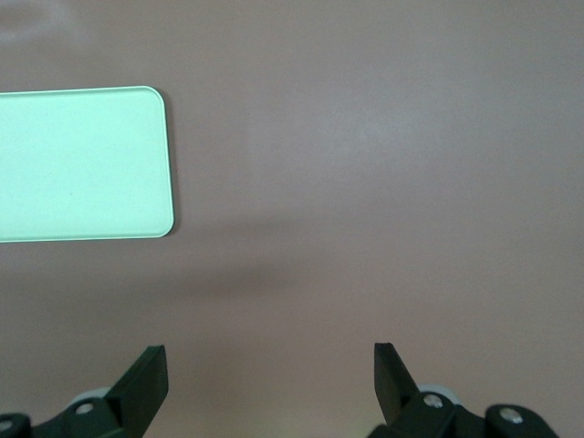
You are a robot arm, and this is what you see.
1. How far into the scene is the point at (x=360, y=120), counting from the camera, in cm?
60.3 centimeters
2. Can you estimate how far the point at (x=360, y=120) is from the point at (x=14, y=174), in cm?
63.3 centimeters
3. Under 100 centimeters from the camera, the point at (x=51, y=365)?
yes
